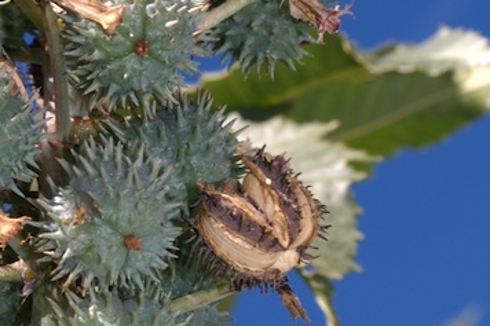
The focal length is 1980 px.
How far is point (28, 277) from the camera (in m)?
0.29
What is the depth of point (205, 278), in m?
0.30
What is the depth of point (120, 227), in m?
0.27
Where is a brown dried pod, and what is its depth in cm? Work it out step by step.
Pixel: (260, 222)
Edge pixels: (256, 150), (292, 312)
Size in pixels = √((292 − 256)² + (312 − 150)²) = 166 px
Actual size ≈ 2.4 cm
Distance from the camera = focal length × actual size / size in pixels = 1980 × 2.4 / 166 = 28.6 cm
